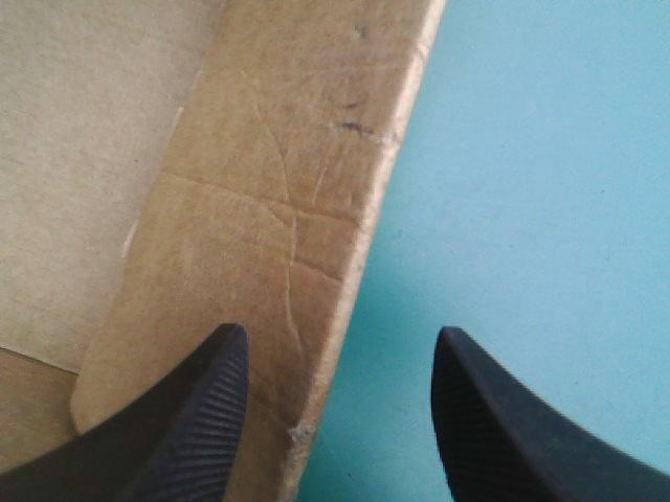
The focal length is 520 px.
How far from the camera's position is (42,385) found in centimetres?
20.3

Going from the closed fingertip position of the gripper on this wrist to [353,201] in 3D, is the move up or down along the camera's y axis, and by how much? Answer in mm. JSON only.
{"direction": "up", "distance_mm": 38}

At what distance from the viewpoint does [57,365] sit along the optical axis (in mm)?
211

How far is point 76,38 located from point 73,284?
99 millimetres

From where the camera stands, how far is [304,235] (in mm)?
132

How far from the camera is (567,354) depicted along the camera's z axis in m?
0.216

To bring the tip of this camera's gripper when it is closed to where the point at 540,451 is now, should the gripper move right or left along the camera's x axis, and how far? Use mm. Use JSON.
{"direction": "right", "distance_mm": 27}

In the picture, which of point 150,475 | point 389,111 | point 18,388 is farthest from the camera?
point 18,388

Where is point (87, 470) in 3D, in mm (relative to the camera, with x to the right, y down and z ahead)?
(-30, 30, 65)

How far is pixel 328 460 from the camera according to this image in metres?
0.218

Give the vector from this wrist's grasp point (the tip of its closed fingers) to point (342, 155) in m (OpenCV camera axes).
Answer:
(0.001, -0.050, 0.008)

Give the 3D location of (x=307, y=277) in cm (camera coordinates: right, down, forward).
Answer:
(-0.7, 1.3, 12.7)

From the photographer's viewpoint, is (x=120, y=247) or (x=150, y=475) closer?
(x=150, y=475)

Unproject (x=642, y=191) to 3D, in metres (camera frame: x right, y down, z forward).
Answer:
(0.129, -0.015, 0.219)

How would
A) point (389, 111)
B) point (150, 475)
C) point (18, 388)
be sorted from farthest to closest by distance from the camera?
point (18, 388) → point (389, 111) → point (150, 475)

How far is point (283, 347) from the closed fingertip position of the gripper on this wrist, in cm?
1.4

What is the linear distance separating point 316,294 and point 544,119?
150 mm

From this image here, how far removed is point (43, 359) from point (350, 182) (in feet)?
0.527

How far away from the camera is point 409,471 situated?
21.6cm

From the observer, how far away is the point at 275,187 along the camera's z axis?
14.5 centimetres

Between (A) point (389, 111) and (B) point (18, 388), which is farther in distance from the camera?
(B) point (18, 388)

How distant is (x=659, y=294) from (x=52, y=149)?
0.832 feet

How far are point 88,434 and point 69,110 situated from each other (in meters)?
0.169

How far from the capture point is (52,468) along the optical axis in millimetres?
65

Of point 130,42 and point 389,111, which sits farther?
point 130,42

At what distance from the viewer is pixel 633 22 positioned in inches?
8.74

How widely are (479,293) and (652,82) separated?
0.115m
